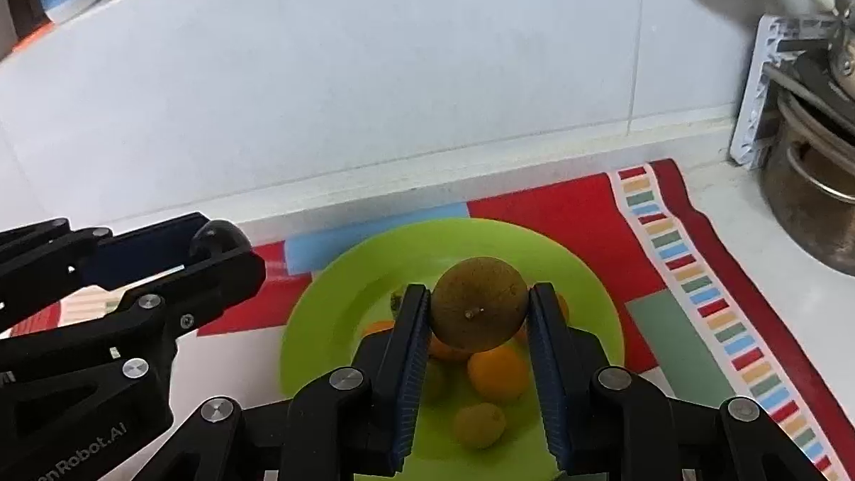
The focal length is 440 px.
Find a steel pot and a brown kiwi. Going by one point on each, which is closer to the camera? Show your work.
Steel pot: at (848, 230), depth ≈ 25.8 cm
Brown kiwi: at (478, 306), depth ≈ 10.9 cm
Compare the depths: 10.9 < 25.8
Answer: brown kiwi
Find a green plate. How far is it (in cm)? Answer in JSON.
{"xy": [446, 477], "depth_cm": 19.2}
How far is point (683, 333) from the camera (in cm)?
26.4
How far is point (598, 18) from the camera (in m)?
0.313
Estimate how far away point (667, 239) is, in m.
0.332
